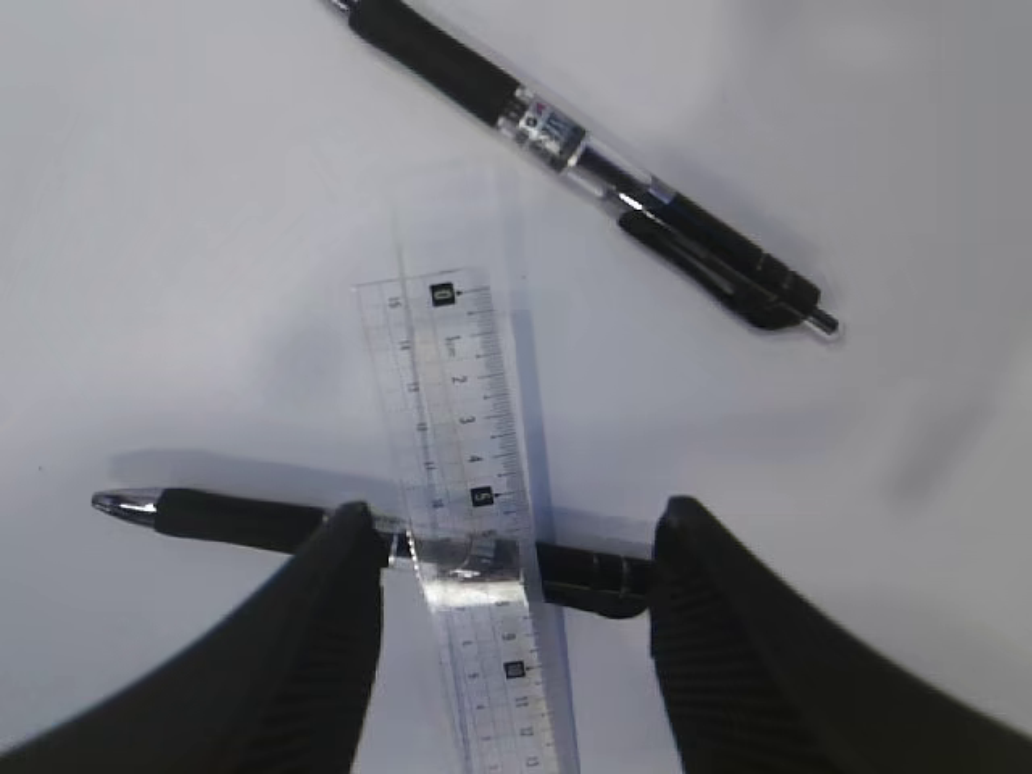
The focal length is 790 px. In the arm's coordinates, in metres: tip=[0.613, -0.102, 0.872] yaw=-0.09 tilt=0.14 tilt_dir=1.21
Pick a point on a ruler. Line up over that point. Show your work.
Ruler: at (431, 326)
Going straight down, the gripper lands at: (496, 390)
Gap right in the image ≈ -0.014 m
Gap up in the image ≈ 0.016 m
Image right, in the arm's axes = (cos(yaw), sin(yaw)) = (cos(-0.09), sin(-0.09)) = (0.996, -0.090)
Image up, in the arm's axes = (-sin(yaw), cos(yaw)) = (0.090, 0.996)
Move = gap right · image right + gap up · image up = -0.014 · (0.996, -0.090) + 0.016 · (0.090, 0.996) = (-0.013, 0.017) m
Goal = tip + move = (0.613, -0.102) + (-0.013, 0.017) = (0.600, -0.085) m
Distance to move = √((-0.013)² + 0.017²) = 0.021 m
Lined up before moving (within 0.02 m)? 0.021 ≥ 0.02, so no
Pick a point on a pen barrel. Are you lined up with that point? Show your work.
Pen barrel: at (481, 87)
Going straight down, the gripper lands at: (496, 390)
Gap right in the image ≈ -0.003 m
Gap up in the image ≈ 0.065 m
Image right, in the arm's axes = (cos(yaw), sin(yaw)) = (cos(-0.09), sin(-0.09)) = (0.996, -0.090)
Image up, in the arm's axes = (-sin(yaw), cos(yaw)) = (0.090, 0.996)
Move = gap right · image right + gap up · image up = -0.003 · (0.996, -0.090) + 0.065 · (0.090, 0.996) = (0.003, 0.065) m
Goal = tip + move = (0.613, -0.102) + (0.003, 0.065) = (0.616, -0.037) m
Distance to move = √(0.003² + 0.065²) = 0.065 m
Lined up (within 0.02 m)? 0.065 ≥ 0.02, so no
